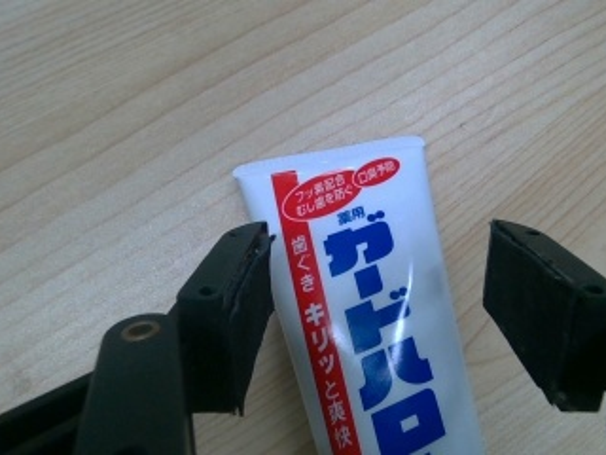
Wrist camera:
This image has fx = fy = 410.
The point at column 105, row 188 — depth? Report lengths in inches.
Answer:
5.3 inches.
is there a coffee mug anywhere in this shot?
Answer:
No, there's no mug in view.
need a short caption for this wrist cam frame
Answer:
Toothpaste tube between gripper jaws
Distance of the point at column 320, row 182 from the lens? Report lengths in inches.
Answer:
4.8 inches.
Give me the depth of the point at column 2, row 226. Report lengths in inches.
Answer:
5.3 inches.
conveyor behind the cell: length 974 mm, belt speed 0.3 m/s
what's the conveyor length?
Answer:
974 mm
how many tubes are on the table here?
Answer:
There is one tube.
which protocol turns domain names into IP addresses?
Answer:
DNS
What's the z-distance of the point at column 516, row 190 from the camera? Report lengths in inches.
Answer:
5.4 inches.
